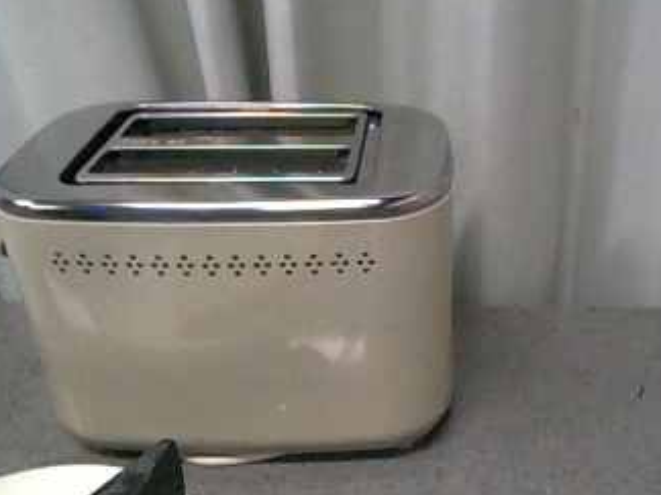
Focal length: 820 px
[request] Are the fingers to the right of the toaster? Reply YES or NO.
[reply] YES
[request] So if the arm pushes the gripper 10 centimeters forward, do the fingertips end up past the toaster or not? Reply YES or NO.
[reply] NO
